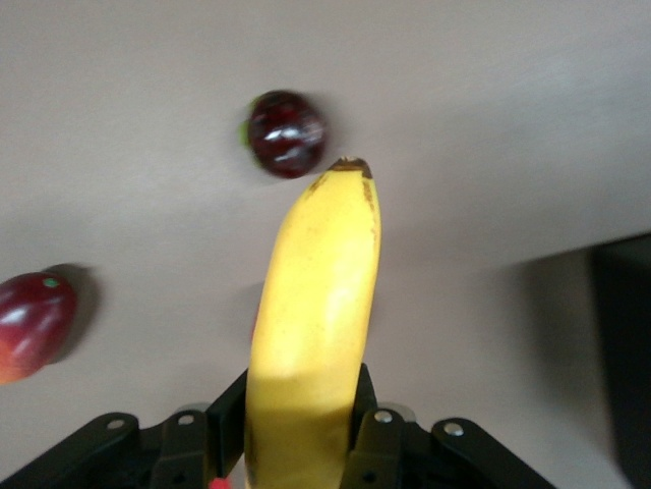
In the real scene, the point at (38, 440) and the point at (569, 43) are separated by 59cm, point to point.
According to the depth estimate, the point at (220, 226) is 33cm from the camera.
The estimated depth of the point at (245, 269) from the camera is 34cm.
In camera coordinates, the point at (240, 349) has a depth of 36cm.
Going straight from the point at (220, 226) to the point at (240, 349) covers 11cm.
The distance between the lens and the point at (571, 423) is 36cm.
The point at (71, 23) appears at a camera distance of 30cm.
